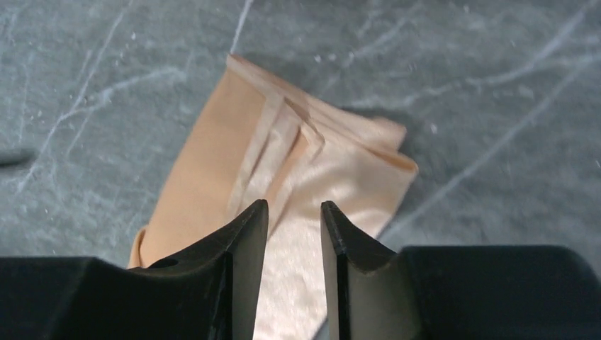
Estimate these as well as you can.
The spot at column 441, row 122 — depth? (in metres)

Its depth is about 0.196 metres.

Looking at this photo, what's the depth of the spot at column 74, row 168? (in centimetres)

Estimated at 30.5 centimetres.

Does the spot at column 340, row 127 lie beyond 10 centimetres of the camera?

Yes.

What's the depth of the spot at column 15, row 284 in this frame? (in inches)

1.3 inches, roughly.

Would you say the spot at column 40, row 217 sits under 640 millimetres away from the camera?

Yes.

